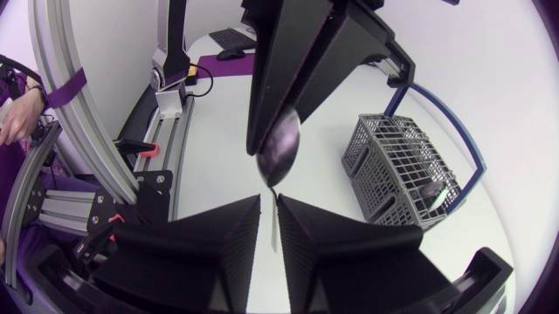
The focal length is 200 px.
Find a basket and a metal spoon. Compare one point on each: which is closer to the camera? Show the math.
Basket: at (402, 170), depth ≈ 24.4 cm
Metal spoon: at (279, 150), depth ≈ 8.2 cm
Comparison: 8.2 < 24.4
Answer: metal spoon
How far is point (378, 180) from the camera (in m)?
0.28
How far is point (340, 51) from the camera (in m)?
0.07
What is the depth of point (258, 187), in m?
0.35
